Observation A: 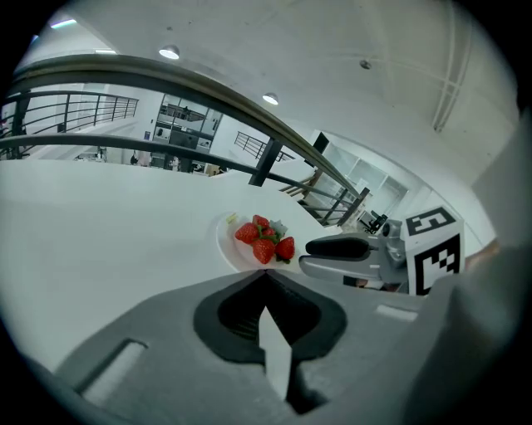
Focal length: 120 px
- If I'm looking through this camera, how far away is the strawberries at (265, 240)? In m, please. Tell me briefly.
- Around 0.18 m.
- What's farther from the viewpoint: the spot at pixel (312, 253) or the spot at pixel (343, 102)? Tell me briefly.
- The spot at pixel (343, 102) is further away.
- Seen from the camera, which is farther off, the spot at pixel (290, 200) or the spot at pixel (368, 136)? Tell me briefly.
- The spot at pixel (368, 136) lies farther out.
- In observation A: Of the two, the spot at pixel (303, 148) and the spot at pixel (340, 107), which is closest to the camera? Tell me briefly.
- It looks like the spot at pixel (303, 148) is nearer.
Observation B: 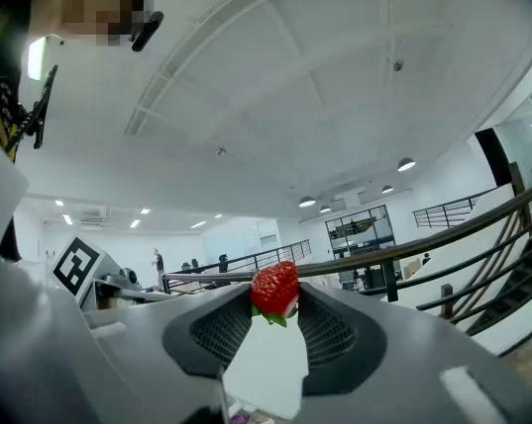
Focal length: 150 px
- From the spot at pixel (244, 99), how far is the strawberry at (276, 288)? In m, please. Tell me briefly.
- Somewhere around 3.00 m.
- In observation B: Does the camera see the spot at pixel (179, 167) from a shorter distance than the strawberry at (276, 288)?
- no
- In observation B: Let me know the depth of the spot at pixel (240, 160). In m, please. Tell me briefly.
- Around 3.94 m.
